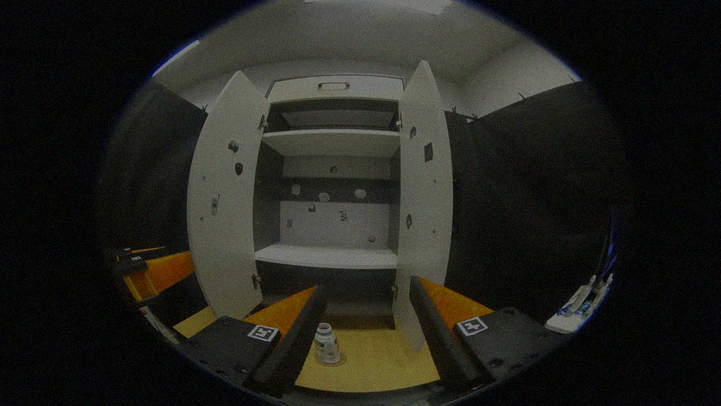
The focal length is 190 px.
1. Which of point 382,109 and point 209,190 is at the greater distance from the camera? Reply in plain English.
For point 382,109 versus point 209,190, the deeper object is point 382,109.
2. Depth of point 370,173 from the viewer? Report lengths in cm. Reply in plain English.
Point 370,173 has a depth from the camera of 82.8 cm.
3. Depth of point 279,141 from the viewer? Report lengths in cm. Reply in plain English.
Along the camera's viewing axis, point 279,141 is 59.6 cm out.
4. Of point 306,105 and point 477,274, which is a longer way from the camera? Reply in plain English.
Between point 306,105 and point 477,274, the greater distance from the camera belongs to point 477,274.
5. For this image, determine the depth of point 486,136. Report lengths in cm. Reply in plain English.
The range from the camera to point 486,136 is 103.2 cm.
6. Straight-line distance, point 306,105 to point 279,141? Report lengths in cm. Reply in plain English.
Measured point to point, point 306,105 and point 279,141 are 19.8 cm apart.
